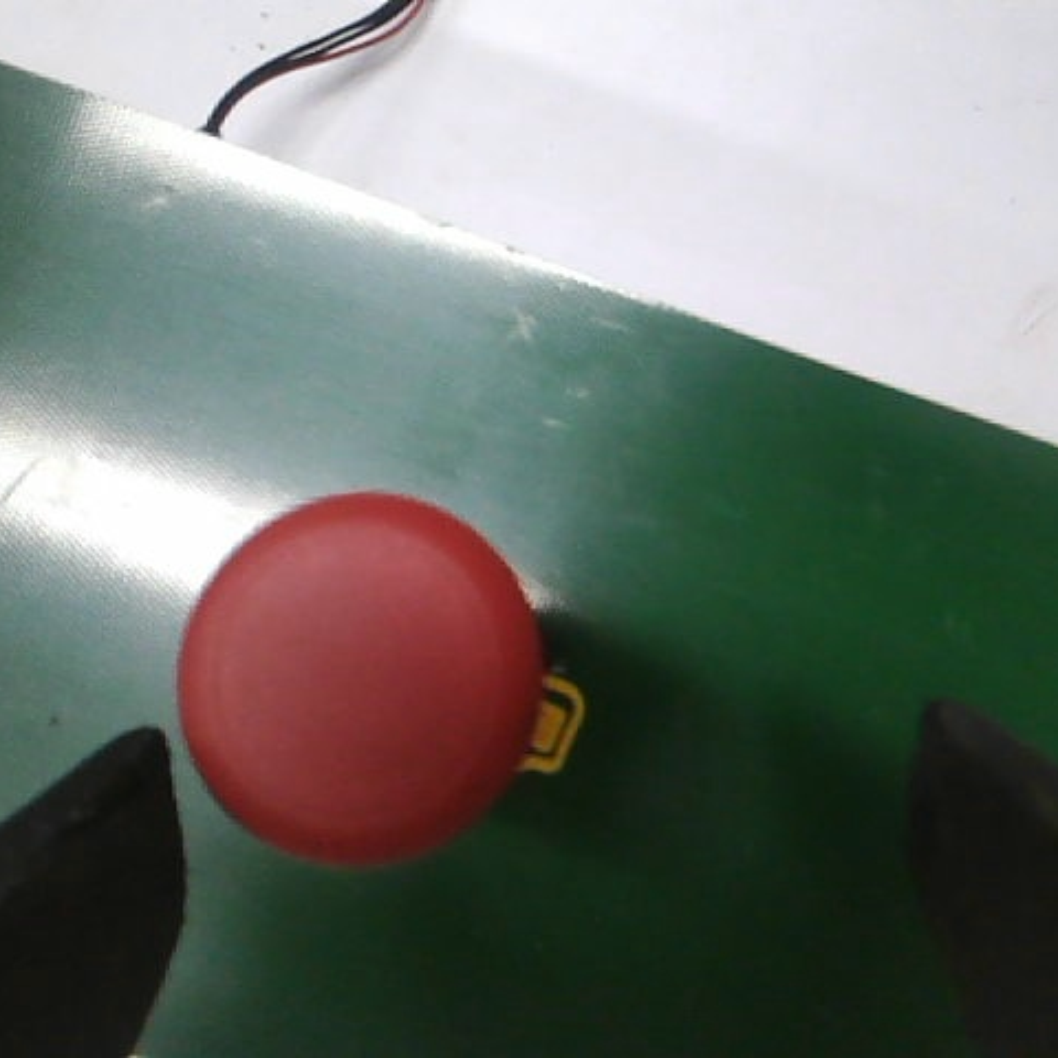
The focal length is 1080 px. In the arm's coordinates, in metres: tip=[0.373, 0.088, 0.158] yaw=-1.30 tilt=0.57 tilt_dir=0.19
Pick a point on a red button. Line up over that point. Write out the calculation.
Red button: pixel (362, 673)
Going straight down, the gripper lands at: (540, 777)
Offset right in the picture ≈ -0.019 m
Offset up in the picture ≈ 0.013 m
Picture right, in the arm's axes = (cos(yaw), sin(yaw)) = (cos(-1.30), sin(-1.30)) = (0.267, -0.964)
Picture up, in the arm's axes = (-sin(yaw), cos(yaw)) = (0.964, 0.267)
Move = offset right × picture right + offset up × picture up = -0.019 × (0.267, -0.964) + 0.013 × (0.964, 0.267) = (0.007, 0.022) m
Goal = tip + move = (0.373, 0.088) + (0.007, 0.022) = (0.380, 0.110) m
Distance to move = √(0.007² + 0.022²) = 0.023 m
Lined up already (within 0.02 m)? 0.023 ≥ 0.02, so no
